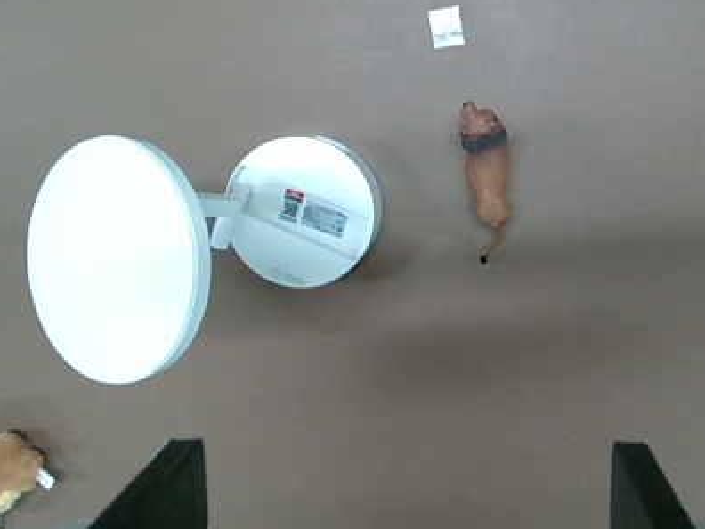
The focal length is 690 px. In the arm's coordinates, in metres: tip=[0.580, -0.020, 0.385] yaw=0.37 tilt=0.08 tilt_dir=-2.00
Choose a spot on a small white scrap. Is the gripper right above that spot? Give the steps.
Small white scrap: pixel (445, 27)
Spot straight below the gripper: (471, 201)
Offset right in the image ≈ -0.017 m
Offset up in the image ≈ 0.138 m
Image right, in the arm's axes = (cos(yaw), sin(yaw)) = (cos(0.37), sin(0.37)) = (0.932, 0.362)
Image up, in the arm's axes = (-sin(yaw), cos(yaw)) = (-0.362, 0.932)
Move = offset right * image right + offset up * image up = -0.017 * (0.932, 0.362) + 0.138 * (-0.362, 0.932) = (-0.066, 0.122) m
Target = tip + move = (0.580, -0.020) + (-0.066, 0.122) = (0.514, 0.102) m
Distance to move = sqrt((-0.066)^2 + 0.122^2) = 0.139 m
Lined up (within 0.02 m)? 0.139 >= 0.02, so no
